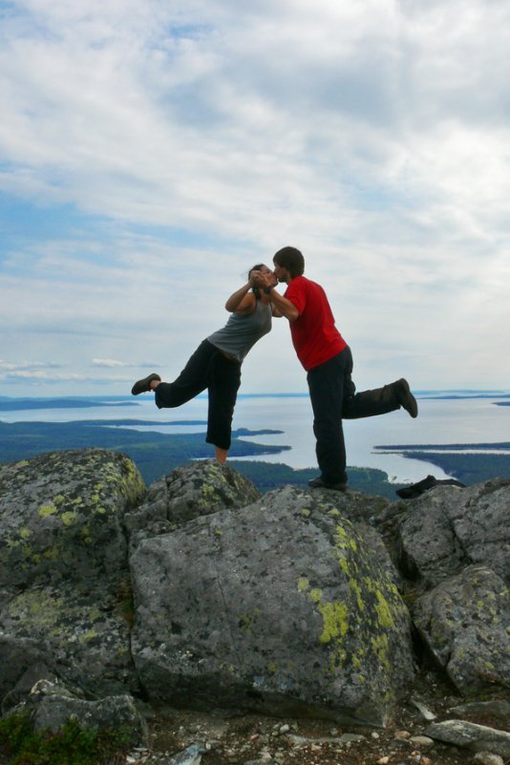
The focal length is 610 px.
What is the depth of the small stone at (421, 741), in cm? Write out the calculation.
Opposite edges: (408, 739), (433, 741)
Actual size: about 23.4 cm
Apparent size = sqrt((433 - 408)^2 + (741 - 739)^2) = 25 px
Depth = focal length * actual size / apparent size = 610 * 23.4 / 25 = 571.0 cm
